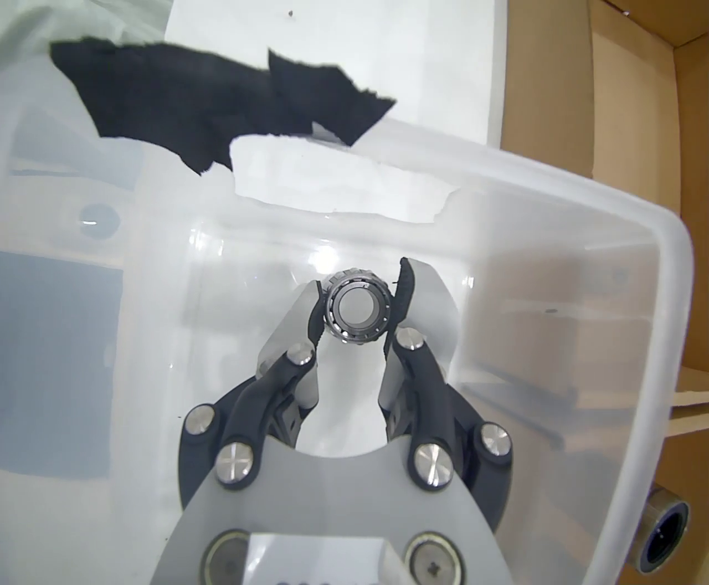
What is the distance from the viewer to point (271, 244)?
5.85 inches

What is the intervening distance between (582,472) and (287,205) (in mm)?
180

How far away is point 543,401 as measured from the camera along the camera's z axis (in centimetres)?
11.5

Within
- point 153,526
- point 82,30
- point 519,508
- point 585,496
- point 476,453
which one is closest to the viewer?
point 476,453

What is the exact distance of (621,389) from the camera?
0.086 meters

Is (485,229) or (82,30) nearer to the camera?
(485,229)

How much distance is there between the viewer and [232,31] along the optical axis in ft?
0.467

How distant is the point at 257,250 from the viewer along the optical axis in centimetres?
14.8

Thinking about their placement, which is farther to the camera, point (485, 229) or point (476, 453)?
point (485, 229)

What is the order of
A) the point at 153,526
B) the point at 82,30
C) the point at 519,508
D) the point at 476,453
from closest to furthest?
1. the point at 476,453
2. the point at 519,508
3. the point at 153,526
4. the point at 82,30

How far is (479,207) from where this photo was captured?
8.6 centimetres

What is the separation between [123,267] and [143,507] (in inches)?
5.36

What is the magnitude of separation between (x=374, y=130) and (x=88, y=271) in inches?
6.40

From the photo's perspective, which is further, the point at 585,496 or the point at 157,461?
the point at 157,461

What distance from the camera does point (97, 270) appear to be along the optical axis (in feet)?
0.439

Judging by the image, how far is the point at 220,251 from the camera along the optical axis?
0.473 ft

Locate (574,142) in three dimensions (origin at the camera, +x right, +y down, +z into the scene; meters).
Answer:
(0.108, -0.067, 0.117)

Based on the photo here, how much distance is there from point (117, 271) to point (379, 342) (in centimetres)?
14.8

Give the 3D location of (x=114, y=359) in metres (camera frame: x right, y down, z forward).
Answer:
(-0.123, 0.041, 0.136)

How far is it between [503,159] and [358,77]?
133mm

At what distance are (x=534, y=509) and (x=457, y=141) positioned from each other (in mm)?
153

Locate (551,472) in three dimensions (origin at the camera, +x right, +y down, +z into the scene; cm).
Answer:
(8.8, 8.1, 10.4)

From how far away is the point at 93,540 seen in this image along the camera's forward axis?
134mm
